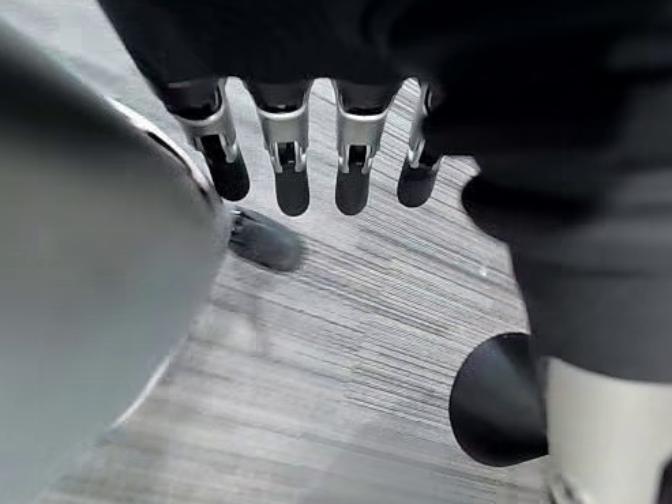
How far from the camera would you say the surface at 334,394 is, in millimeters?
612 millimeters
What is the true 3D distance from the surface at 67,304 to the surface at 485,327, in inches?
27.0 inches
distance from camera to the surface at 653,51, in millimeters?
46 millimeters
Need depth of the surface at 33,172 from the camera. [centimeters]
8.7 centimeters
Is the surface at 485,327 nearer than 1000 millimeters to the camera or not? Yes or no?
Yes
